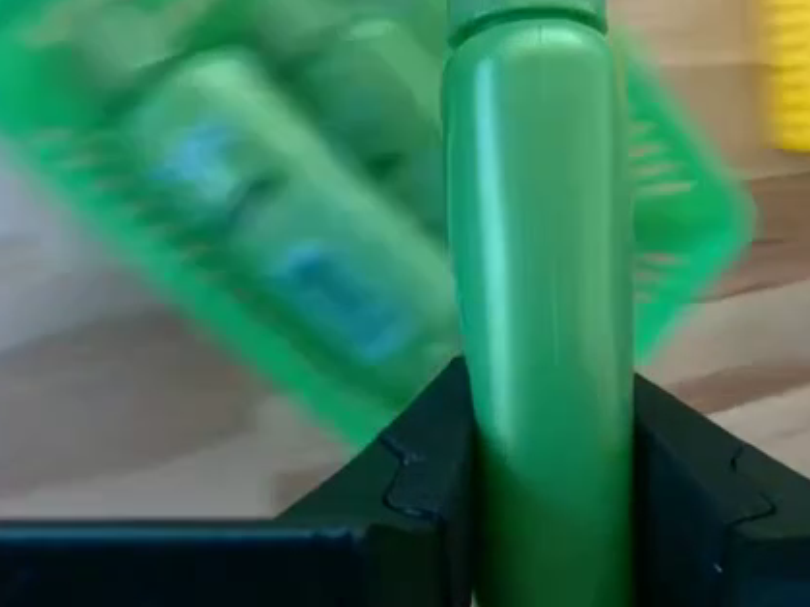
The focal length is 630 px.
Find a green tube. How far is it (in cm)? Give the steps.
Position in the image: (540, 209)
Edges: (458, 284), (630, 275)
Span in the image = √((630 − 458)² + (284 − 275)²) = 172 px
True span ≈ 2.1 cm
Depth = focal length × true span / span in the image = 630 × 2.1 / 172 = 7.7 cm
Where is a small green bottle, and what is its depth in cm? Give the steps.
Position in the image: (350, 271)
Edges: (223, 237), (323, 141)
Span in the image = √((323 − 223)² + (237 − 141)²) = 139 px
True span ≈ 3.2 cm
Depth = focal length × true span / span in the image = 630 × 3.2 / 139 = 14.5 cm
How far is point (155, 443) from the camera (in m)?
0.178
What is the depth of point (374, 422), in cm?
15.1
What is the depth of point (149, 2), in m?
0.134
